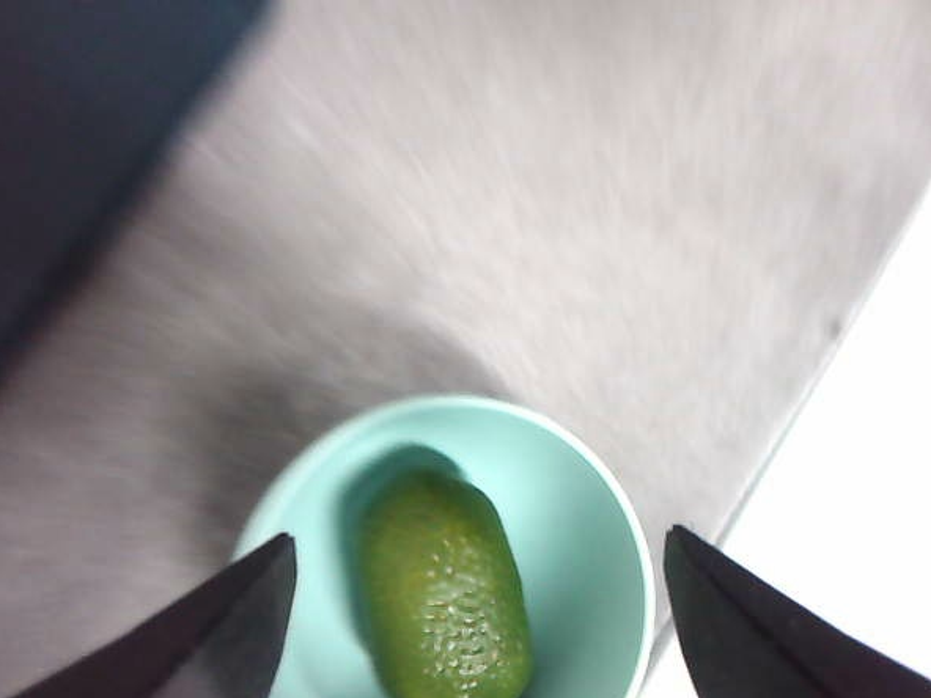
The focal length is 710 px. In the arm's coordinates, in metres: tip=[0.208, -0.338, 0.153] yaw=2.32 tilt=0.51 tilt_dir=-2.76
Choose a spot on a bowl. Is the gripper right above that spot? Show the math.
Bowl: at (582, 554)
Going straight down, the gripper lands at: (426, 513)
Gap right in the picture ≈ 0.052 m
Gap up in the picture ≈ -0.014 m
Picture right, in the arm's axes = (cos(yaw), sin(yaw)) = (cos(2.32), sin(2.32)) = (-0.681, 0.732)
Picture up, in the arm's axes = (-sin(yaw), cos(yaw)) = (-0.732, -0.681)
Move = gap right · picture right + gap up · picture up = 0.052 · (-0.681, 0.732) + (-0.014) · (-0.732, -0.681) = (-0.025, 0.048) m
Goal = tip + move = (0.208, -0.338) + (-0.025, 0.048) = (0.183, -0.290) m
Length of the move = √((-0.025)² + 0.048²) = 0.054 m
Lined up (within 0.02 m)? 0.054 ≥ 0.02, so no
